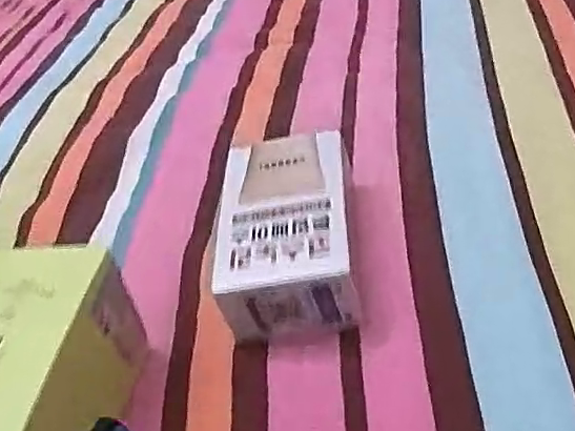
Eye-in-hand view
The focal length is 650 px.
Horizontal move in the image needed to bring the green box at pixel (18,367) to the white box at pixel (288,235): right.
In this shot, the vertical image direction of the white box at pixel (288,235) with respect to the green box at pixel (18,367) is up.
